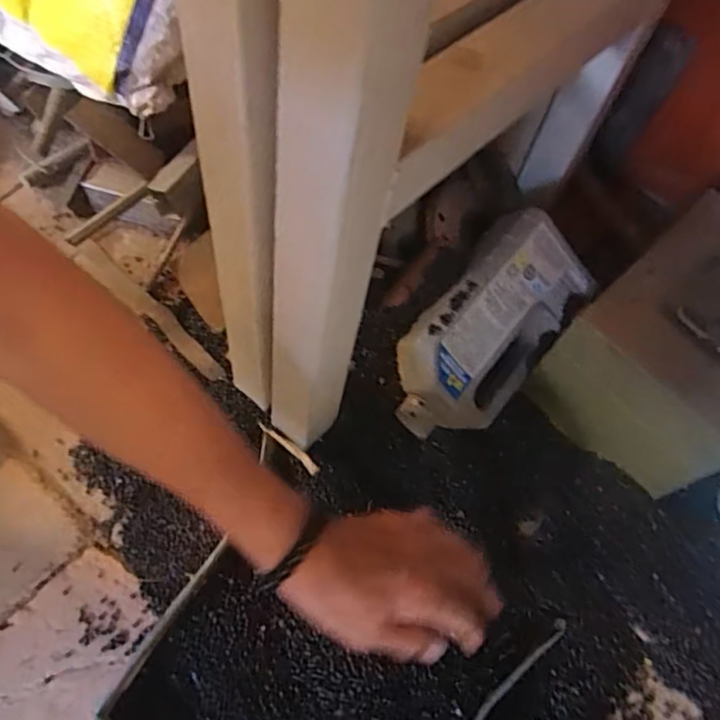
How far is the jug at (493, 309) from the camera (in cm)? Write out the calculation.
Opposite edges: (561, 235), (407, 429)
Physical size ≈ 21.7 cm
Size in pixels = sqrt((561 - 407)^2 + (429 - 235)^2) = 248 px
Focal length ≈ 590 px
Depth = focal length * physical size / size in pixels = 590 * 21.7 / 248 = 51.6 cm
